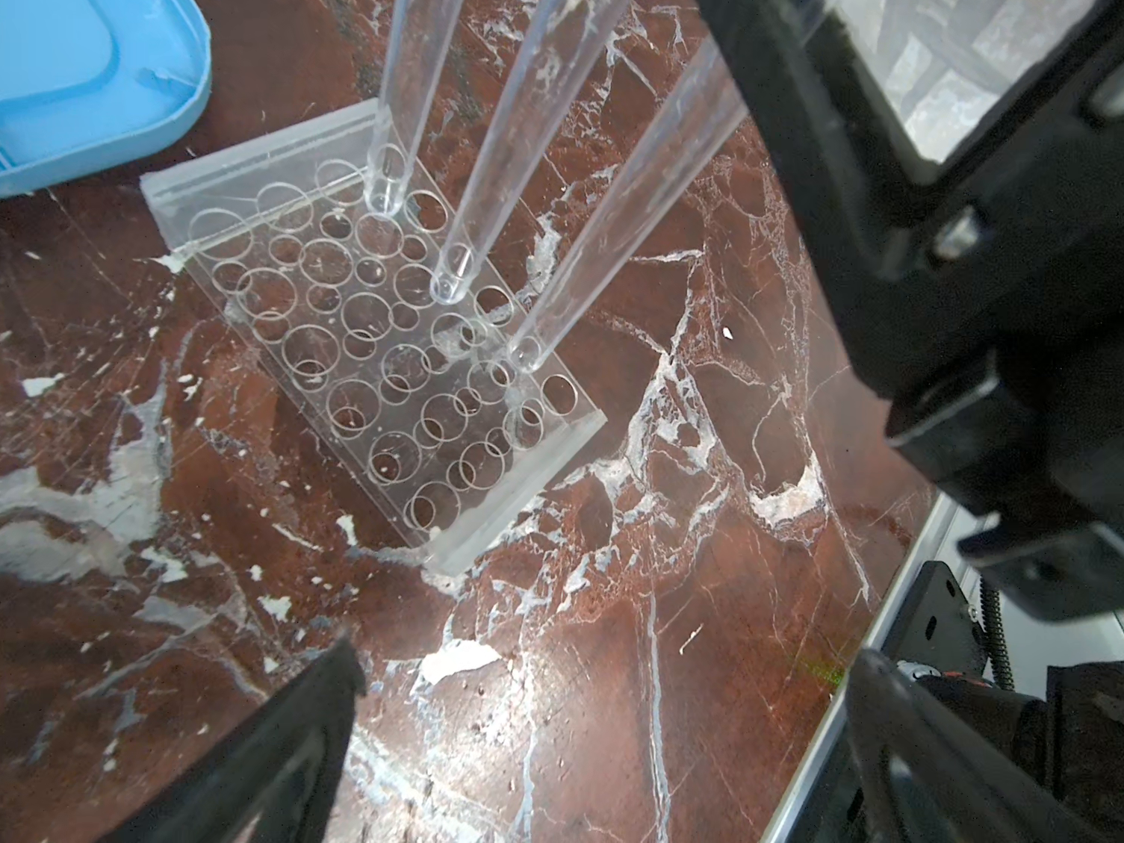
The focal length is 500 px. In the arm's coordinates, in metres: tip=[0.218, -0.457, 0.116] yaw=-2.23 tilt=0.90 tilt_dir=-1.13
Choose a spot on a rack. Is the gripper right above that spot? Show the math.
Rack: at (350, 336)
Where the gripper would land: (447, 628)
Gap right in the image ~ -0.045 m
Gap up in the image ~ 0.094 m
Image right, in the arm's axes = (cos(yaw), sin(yaw)) = (cos(-2.23), sin(-2.23)) = (-0.612, -0.790)
Image up, in the arm's axes = (-sin(yaw), cos(yaw)) = (0.790, -0.612)
Move = gap right * image right + gap up * image up = -0.045 * (-0.612, -0.790) + 0.094 * (0.790, -0.612) = (0.102, -0.022) m
New position = tip + move = (0.218, -0.457) + (0.102, -0.022) = (0.320, -0.479) m
Distance to move = sqrt(0.102**2 + (-0.022)**2) = 0.104 m
Lined up (within 0.02 m)? 0.104 >= 0.02, so no
